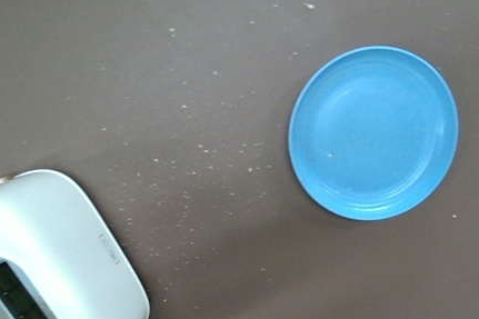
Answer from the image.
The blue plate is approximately 19.6 cm in width.
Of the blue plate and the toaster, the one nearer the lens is the toaster.
